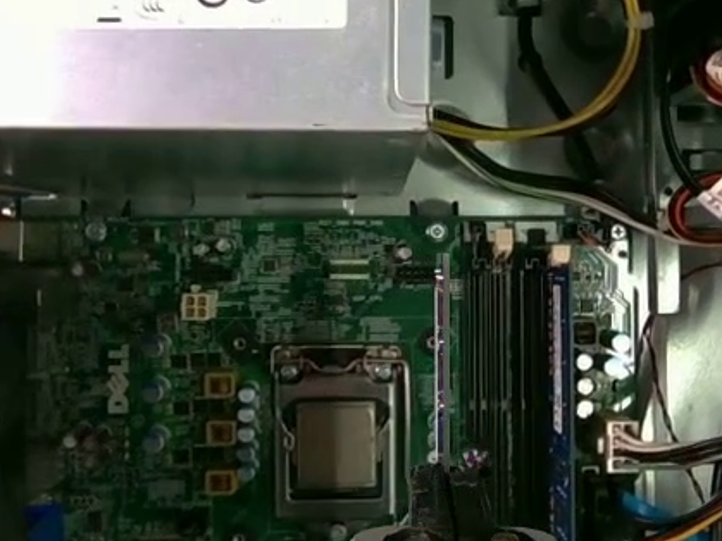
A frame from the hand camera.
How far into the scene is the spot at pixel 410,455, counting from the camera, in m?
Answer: 0.268 m
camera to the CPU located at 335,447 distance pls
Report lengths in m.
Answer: 0.265 m
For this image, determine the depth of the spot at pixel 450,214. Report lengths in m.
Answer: 0.277 m
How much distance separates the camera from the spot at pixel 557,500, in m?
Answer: 0.250 m
